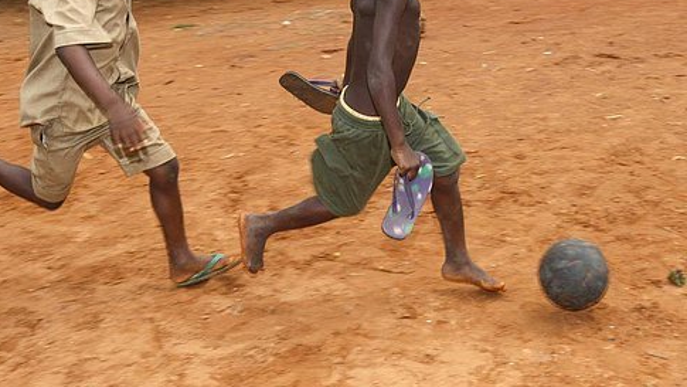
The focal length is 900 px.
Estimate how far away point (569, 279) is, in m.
2.824
